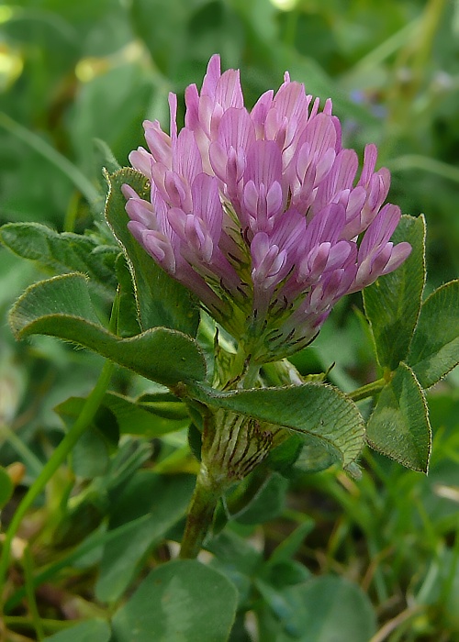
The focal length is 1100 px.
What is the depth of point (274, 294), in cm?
10.4
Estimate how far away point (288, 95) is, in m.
0.105
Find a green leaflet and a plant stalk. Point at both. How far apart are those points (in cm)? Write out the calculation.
Green leaflet: pixel (86, 331), depth ≈ 9.8 cm
Plant stalk: pixel (199, 515), depth ≈ 11.7 cm
Gap in the image plane ≈ 2.2 cm
Depth gap = 11.7 − 9.8 = 1.9 cm
Distance = √(gap in the image plane² + depth gap²) = √(2.2² + 1.9²) = 2.9 cm
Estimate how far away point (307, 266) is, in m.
0.100
